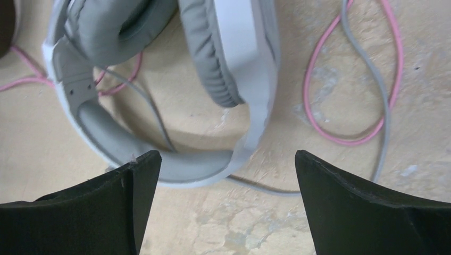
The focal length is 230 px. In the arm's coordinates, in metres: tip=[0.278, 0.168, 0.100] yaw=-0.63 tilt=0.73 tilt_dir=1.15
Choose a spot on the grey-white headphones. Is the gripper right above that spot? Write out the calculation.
Grey-white headphones: at (107, 29)
Where the gripper would land: (245, 130)
Offset right in the image ≈ -0.087 m
Offset up in the image ≈ 0.084 m
Image right, in the arm's axes = (cos(yaw), sin(yaw)) = (cos(-0.63), sin(-0.63)) = (0.808, -0.589)
Image up, in the arm's axes = (-sin(yaw), cos(yaw)) = (0.589, 0.808)
Move = offset right · image right + offset up · image up = -0.087 · (0.808, -0.589) + 0.084 · (0.589, 0.808) = (-0.021, 0.119) m
New position = tip + move = (0.278, 0.168) + (-0.021, 0.119) = (0.257, 0.287) m
Distance to move = √((-0.021)² + 0.119²) = 0.121 m
Lined up (within 0.02 m)? 0.121 ≥ 0.02, so no
